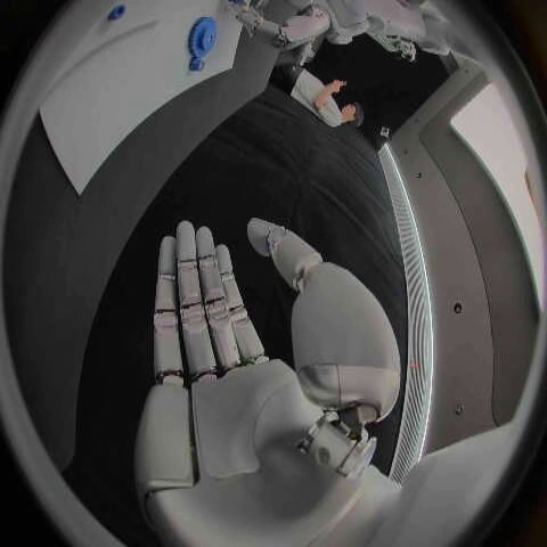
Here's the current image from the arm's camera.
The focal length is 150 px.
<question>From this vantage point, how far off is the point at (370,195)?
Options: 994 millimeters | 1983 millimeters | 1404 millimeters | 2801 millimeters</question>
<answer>1404 millimeters</answer>
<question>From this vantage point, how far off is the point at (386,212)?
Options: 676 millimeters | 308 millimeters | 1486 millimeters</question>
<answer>1486 millimeters</answer>
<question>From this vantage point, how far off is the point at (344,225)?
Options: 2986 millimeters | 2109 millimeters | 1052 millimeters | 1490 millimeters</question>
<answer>1052 millimeters</answer>
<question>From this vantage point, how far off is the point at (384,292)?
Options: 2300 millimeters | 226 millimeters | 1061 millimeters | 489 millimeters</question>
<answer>1061 millimeters</answer>
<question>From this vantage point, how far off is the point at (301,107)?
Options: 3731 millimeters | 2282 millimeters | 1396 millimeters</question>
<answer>1396 millimeters</answer>
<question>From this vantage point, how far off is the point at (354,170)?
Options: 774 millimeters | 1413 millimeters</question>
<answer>1413 millimeters</answer>
